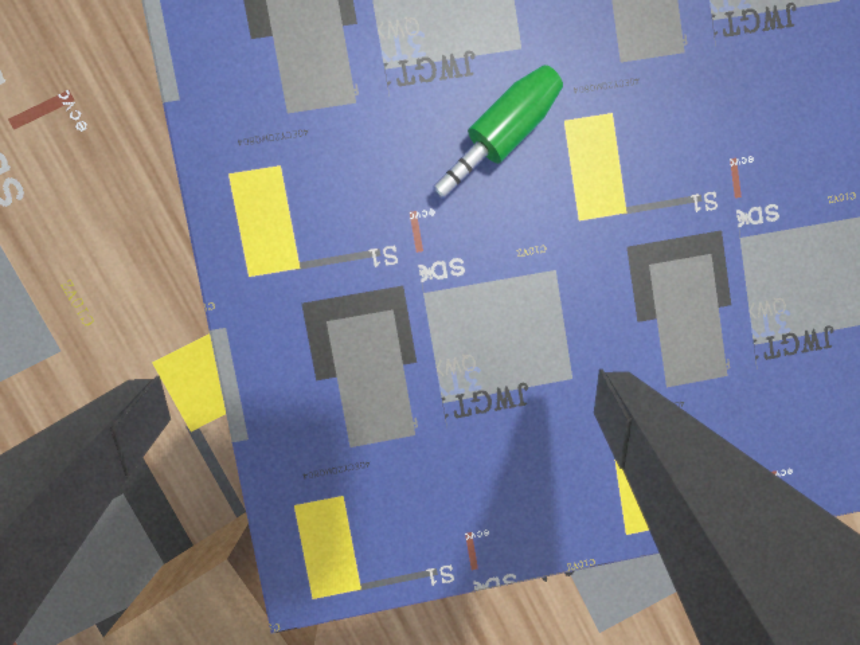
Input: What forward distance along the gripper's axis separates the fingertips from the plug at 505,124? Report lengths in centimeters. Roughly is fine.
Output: 3 cm.
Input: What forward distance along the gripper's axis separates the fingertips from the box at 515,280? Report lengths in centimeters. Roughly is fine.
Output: 3 cm.
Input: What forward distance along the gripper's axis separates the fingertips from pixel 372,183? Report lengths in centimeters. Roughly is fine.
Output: 4 cm.
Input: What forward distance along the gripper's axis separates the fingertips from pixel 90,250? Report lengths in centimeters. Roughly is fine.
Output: 8 cm.
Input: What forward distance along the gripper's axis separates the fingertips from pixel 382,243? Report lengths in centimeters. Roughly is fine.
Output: 3 cm.
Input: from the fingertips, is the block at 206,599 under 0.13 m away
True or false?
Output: True.
